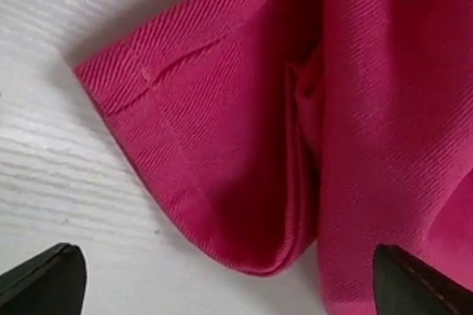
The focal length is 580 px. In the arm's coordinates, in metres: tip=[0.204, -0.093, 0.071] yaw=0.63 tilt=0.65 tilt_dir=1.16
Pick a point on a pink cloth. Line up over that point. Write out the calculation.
Pink cloth: pixel (470, 31)
Going straight down, the gripper lands at: (136, 161)
Gap right in the picture ≈ 0.089 m
Gap up in the picture ≈ 0.040 m
Picture right, in the arm's axes = (cos(yaw), sin(yaw)) = (cos(0.63), sin(0.63)) = (0.808, 0.589)
Picture up, in the arm's axes = (-sin(yaw), cos(yaw)) = (-0.589, 0.808)
Move = gap right × picture right + gap up × picture up = 0.089 × (0.808, 0.589) + 0.040 × (-0.589, 0.808) = (0.048, 0.085) m
Goal = tip + move = (0.204, -0.093) + (0.048, 0.085) = (0.252, -0.008) m
Distance to move = √(0.048² + 0.085²) = 0.098 m
Lined up before moving (within 0.02 m)? 0.098 ≥ 0.02, so no
